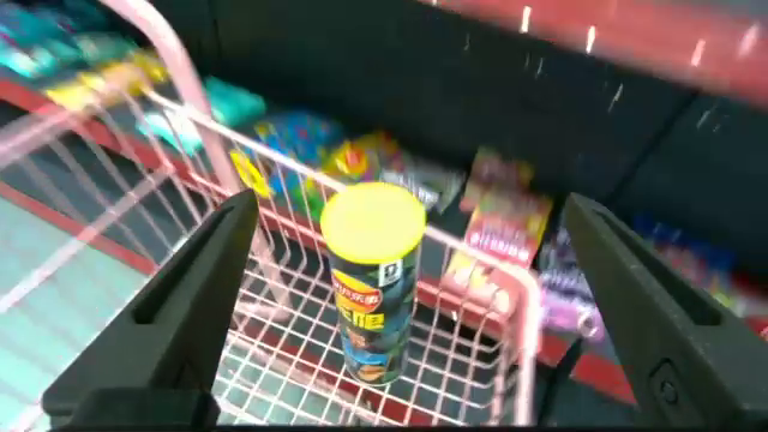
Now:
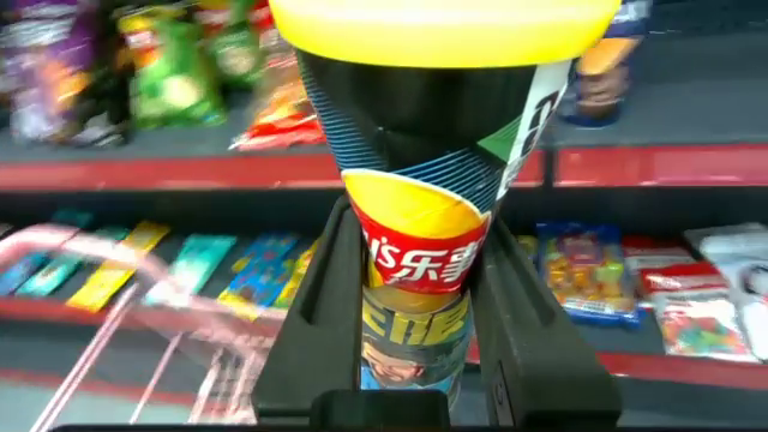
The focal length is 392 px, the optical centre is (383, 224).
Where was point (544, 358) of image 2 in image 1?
on the gripper
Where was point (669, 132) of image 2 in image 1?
out of view
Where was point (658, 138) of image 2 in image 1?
out of view
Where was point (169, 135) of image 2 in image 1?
out of view
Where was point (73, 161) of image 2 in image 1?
out of view
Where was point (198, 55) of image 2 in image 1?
out of view
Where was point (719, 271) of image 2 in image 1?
out of view
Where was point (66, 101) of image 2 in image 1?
out of view
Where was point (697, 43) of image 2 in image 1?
out of view
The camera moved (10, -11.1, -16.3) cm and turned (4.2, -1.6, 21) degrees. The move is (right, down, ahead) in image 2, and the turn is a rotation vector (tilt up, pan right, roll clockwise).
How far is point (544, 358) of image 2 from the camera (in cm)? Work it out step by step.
In image 1: it moves with the camera, so can't triangulate
Estimated depth ≈ 7.0 cm
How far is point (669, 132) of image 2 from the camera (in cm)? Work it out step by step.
In image 1: out of view, so can't triangulate
Estimated depth ≈ 41.8 cm
